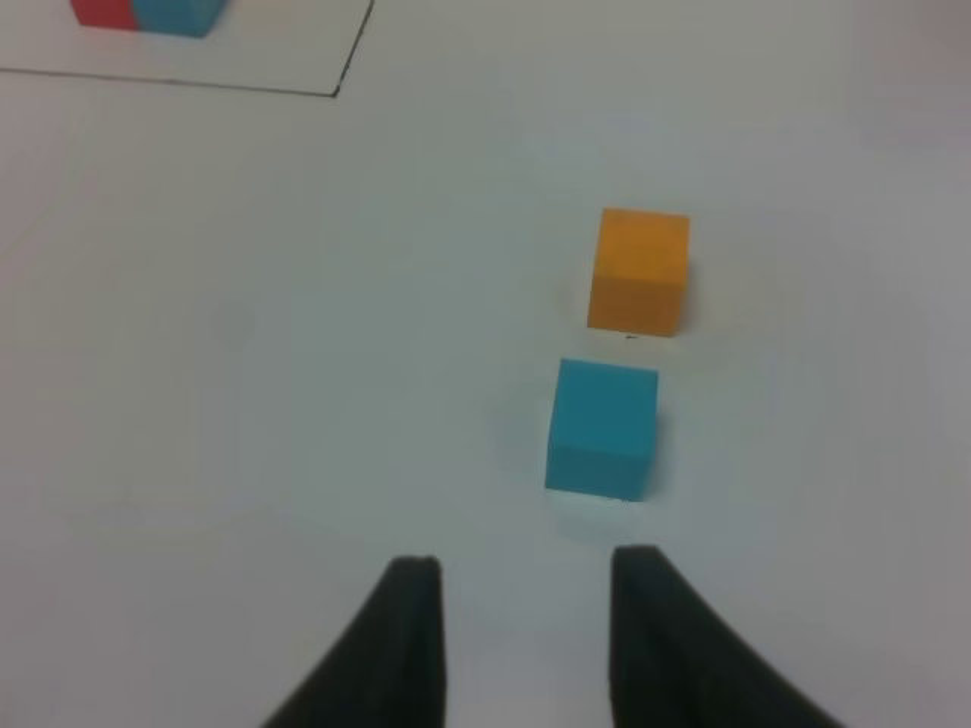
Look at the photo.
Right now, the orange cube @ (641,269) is 30 cm from the gripper tips.
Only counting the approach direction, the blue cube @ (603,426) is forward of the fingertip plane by 22 cm.
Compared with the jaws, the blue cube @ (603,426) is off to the right.
